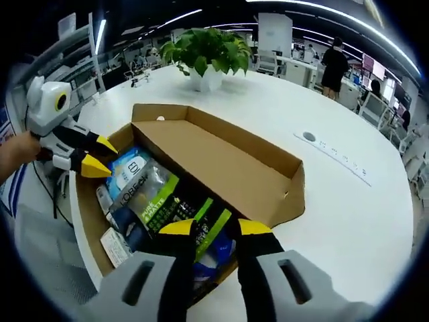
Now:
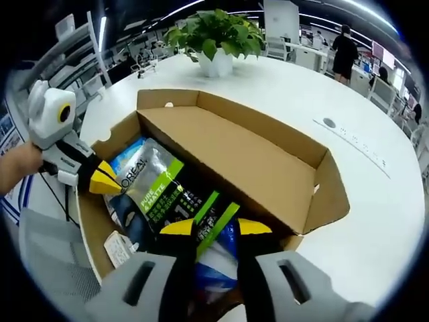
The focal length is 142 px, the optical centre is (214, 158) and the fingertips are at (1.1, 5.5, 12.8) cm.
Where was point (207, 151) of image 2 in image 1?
[193, 160]
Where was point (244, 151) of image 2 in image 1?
[224, 164]
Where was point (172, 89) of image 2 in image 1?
[164, 104]
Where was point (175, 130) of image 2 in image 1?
[165, 143]
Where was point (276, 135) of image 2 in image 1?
[256, 149]
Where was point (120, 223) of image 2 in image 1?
[118, 227]
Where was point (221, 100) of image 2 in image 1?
[208, 116]
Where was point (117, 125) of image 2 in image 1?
[113, 135]
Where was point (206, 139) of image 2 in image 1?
[191, 152]
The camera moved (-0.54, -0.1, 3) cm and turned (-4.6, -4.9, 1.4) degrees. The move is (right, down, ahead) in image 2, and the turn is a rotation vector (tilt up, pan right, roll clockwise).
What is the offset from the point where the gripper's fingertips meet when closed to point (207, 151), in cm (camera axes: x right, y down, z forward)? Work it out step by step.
Match in image 1: (193, 160)
Lens distortion: small
With the camera's turn undone = (193, 160) rotated by (4.6, 4.9, -1.4) degrees = (205, 149)
Shift in x = 205 - 207 = -2 px, too small to triangulate
Depth by eye ≈ 14.5 cm
Right of the camera = (x - centre x) × depth / focal length = (207 - 214) × 14.5 / 142 = -0.7 cm
Down from the camera = (y - centre y) × depth / focal length = (151 - 158) × 14.5 / 142 = -0.7 cm
From the fingertips = (right, down, depth) - fingertips = (-0.7, -0.7, 14.5) - (1.1, 5.5, 12.8) = (-1.8, -6.2, 1.7) cm
Between the fingers? no
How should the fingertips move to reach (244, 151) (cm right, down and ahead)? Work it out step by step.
Match in image 1: (224, 164)
Lens distortion: small
With the camera's turn undone = (224, 164) rotated by (4.6, 4.9, -1.4) degrees = (236, 152)
Shift in x = 236 - 244 = -8 px, too small to triangulate
Depth by eye ≈ 16.7 cm
Right of the camera = (x - centre x) × depth / focal length = (244 - 214) × 16.7 / 142 = 3.5 cm
Down from the camera = (y - centre y) × depth / focal length = (151 - 158) × 16.7 / 142 = -0.8 cm
From the fingertips = (right, down, depth) - fingertips = (3.5, -0.8, 16.7) - (1.1, 5.5, 12.8) = (2.4, -6.3, 3.9) cm
Between the fingers? no
